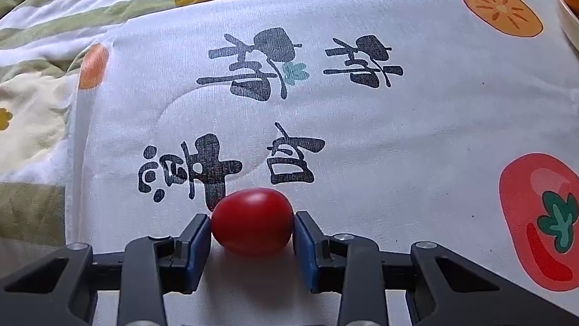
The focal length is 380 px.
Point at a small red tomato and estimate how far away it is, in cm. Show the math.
Pixel: (252, 221)
Edge pixels: (247, 256), (256, 188)
Apparent size = sqrt((256 - 247)^2 + (256 - 188)^2) = 69 px
Physical size: about 2.7 cm
Distance from the camera = focal length * physical size / apparent size = 380 * 2.7 / 69 = 14.9 cm
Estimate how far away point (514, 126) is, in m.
0.19
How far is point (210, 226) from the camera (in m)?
0.14
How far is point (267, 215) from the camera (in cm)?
14.0
